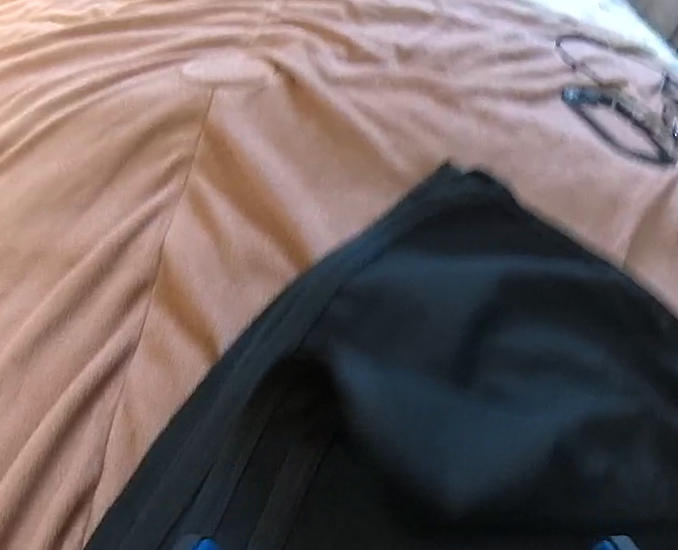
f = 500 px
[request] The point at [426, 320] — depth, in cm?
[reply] roughly 18.7 centimetres
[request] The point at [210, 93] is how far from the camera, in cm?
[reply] roughly 26.3 centimetres
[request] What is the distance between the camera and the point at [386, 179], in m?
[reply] roughly 0.250 metres
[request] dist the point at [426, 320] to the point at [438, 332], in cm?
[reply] roughly 0.7 centimetres
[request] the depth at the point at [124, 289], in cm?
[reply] roughly 18.8 centimetres
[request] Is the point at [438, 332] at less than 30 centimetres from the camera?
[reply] yes
